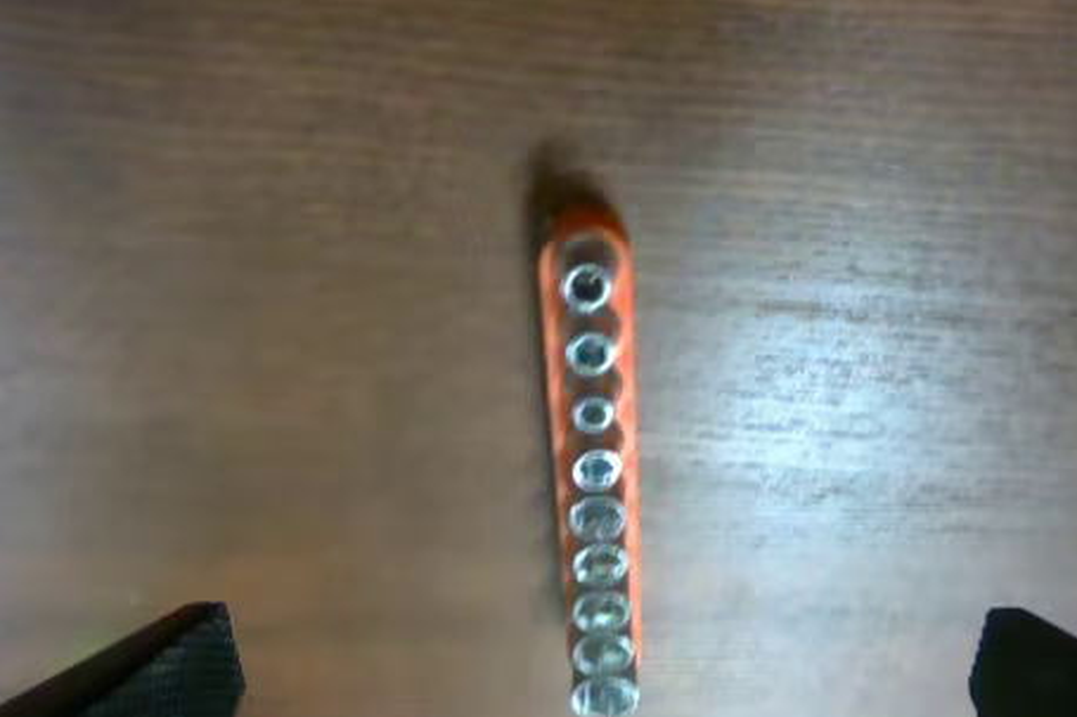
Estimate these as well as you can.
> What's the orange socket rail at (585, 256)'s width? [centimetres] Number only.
1.7
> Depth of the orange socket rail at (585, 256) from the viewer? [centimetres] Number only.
13.3
